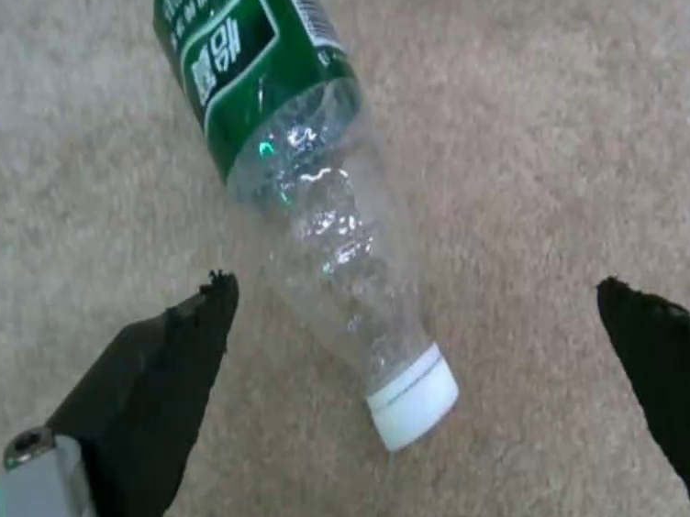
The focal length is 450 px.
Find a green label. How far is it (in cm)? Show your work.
Location: (247, 36)
Endpoints: (179, 80), (325, 13)
Size in pixels = sqrt((325 - 179)**2 + (80 - 13)**2) = 161 px
Actual size ~ 5.3 cm
Distance = focal length * actual size / size in pixels = 450 * 5.3 / 161 = 14.8 cm
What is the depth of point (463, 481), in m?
0.187
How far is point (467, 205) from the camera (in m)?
0.218
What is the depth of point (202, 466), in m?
0.167
